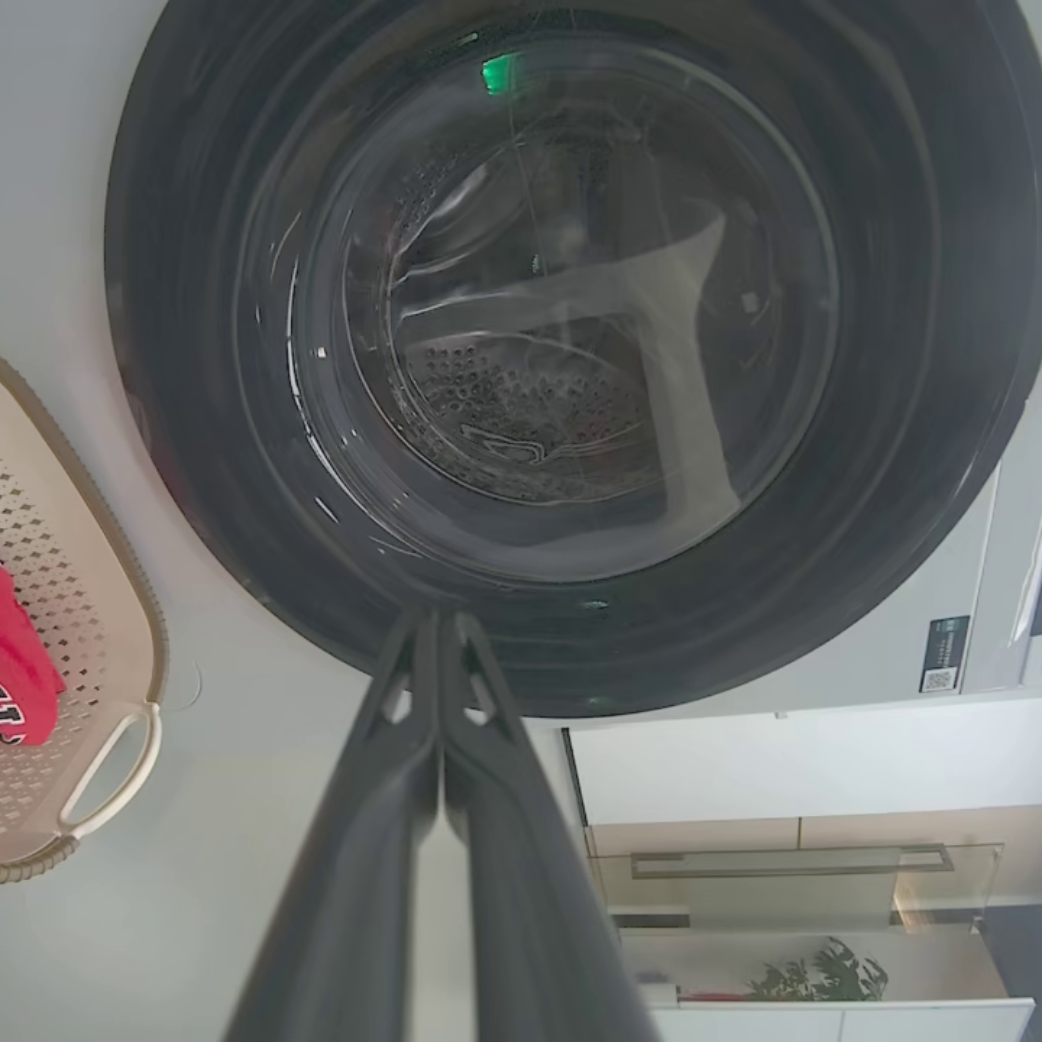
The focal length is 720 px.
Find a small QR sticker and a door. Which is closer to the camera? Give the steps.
Small QR sticker: pixel (944, 654), depth: about 41.7 cm
Door: pixel (193, 291), depth: about 36.4 cm
Depths: 36.4 < 41.7
Closer to the camera: door
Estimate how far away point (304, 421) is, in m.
0.420
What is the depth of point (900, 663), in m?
0.427
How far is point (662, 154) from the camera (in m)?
0.362
